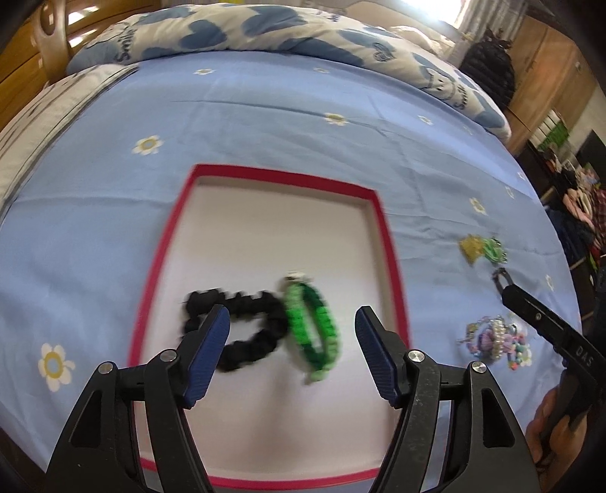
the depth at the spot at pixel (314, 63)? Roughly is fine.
The depth is 0.54 m.

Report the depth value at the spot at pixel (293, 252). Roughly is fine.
The spot at pixel (293, 252) sits about 0.22 m away.

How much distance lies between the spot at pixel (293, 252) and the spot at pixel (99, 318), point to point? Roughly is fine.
0.20 m or so.

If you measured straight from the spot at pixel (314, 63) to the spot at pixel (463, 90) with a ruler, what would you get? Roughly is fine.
approx 0.65 m

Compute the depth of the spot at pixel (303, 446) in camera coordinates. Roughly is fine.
The camera is 0.13 m from the spot at pixel (303, 446).

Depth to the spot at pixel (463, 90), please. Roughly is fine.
Roughly 0.60 m from the viewpoint.

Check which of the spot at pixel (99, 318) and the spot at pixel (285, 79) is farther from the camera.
The spot at pixel (285, 79) is farther.

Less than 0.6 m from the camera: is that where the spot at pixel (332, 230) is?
yes

